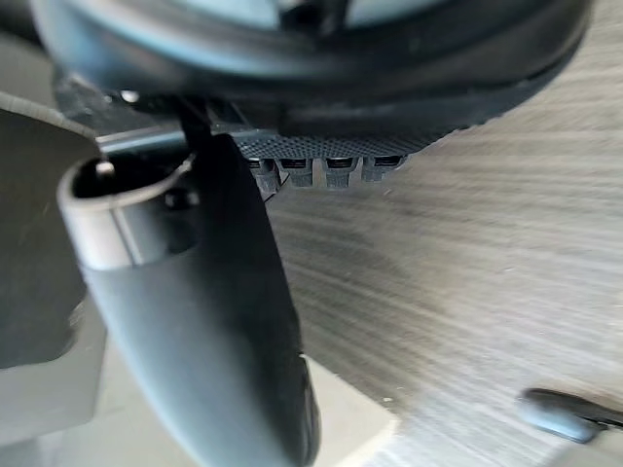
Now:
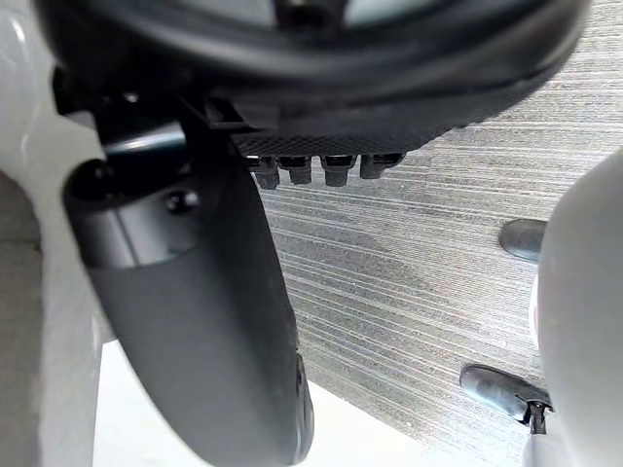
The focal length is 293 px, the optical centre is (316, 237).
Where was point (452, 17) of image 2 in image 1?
on the gripper
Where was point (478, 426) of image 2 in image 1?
[446, 404]
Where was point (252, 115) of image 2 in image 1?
on the gripper
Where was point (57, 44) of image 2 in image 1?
on the gripper
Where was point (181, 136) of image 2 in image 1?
on the gripper
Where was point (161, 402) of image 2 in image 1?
on the gripper
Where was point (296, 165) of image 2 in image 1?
on the gripper
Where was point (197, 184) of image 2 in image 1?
on the gripper
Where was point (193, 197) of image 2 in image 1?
on the gripper
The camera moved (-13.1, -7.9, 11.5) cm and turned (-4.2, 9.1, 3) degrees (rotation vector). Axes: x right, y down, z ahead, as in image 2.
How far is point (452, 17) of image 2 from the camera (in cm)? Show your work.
Match in image 1: it moves with the camera, so can't triangulate
Depth ≈ 4.4 cm
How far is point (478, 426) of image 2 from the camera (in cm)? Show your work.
Match in image 1: (446, 404)
Lens distortion: small
Corrected for the turn = (446, 404) rotated by (4.2, -9.1, -3) degrees = (397, 363)
Parallax in x = 397 - 478 = -81 px
Pixels from centre = 397 - 316 = 81 px
Depth = (focal length · move right - pixels from centre · move ahead) / parallax = (293 · (-13.1) - 81 · 11.5) / (-81) = (-3838.3 - 931.5) / (-81) = -4769.8 / (-81) = 58.9 cm
